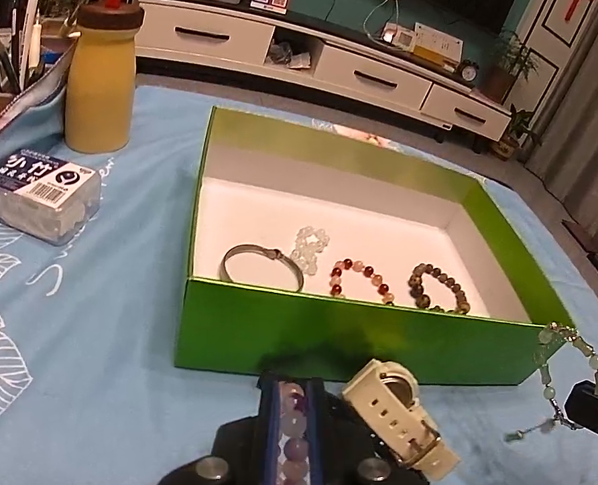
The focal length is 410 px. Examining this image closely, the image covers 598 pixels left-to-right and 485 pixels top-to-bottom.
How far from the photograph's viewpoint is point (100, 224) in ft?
0.925

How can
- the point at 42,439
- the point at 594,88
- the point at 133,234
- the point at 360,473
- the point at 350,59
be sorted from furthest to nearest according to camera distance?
the point at 594,88 → the point at 350,59 → the point at 133,234 → the point at 42,439 → the point at 360,473

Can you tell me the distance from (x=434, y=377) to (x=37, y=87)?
386mm

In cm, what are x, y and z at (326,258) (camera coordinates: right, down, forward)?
(2.2, 1.3, 33.5)

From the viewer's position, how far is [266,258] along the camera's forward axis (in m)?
0.311

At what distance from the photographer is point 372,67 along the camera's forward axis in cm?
183.2

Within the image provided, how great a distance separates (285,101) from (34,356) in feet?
5.957

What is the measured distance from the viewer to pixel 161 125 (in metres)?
0.425

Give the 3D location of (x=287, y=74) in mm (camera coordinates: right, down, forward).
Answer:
(-50, -780, 1792)

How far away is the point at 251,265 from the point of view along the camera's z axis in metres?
0.299

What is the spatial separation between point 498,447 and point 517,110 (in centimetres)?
273.2

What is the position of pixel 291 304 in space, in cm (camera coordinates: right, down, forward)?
(-0.3, 2.9, 19.2)

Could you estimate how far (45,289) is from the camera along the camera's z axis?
22.3 centimetres

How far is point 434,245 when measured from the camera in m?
0.411

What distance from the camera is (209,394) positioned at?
0.696 ft

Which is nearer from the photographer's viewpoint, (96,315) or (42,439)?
(42,439)

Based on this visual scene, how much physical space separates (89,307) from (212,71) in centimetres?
175.4

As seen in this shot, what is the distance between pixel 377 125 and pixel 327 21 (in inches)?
24.50

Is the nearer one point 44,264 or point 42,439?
point 42,439

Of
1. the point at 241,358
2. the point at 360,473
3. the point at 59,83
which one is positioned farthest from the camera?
the point at 59,83

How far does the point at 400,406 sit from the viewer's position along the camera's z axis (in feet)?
0.593

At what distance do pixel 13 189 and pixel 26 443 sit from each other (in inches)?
6.96

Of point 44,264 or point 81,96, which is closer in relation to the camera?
point 44,264
